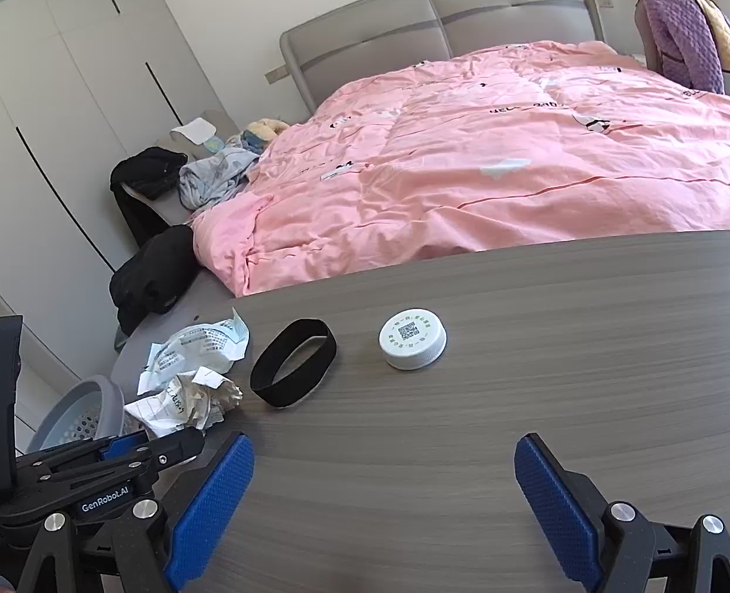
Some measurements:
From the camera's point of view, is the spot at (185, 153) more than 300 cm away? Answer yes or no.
no
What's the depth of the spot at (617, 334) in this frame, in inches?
I'd estimate 6.4 in.
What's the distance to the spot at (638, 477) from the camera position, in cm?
It's about 10.6 cm away.
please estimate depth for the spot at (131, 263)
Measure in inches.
Close to 32.4 in.
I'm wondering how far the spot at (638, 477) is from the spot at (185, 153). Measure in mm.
Best guess: 2049 mm.
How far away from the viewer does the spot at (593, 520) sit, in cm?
About 5.8 cm from the camera.
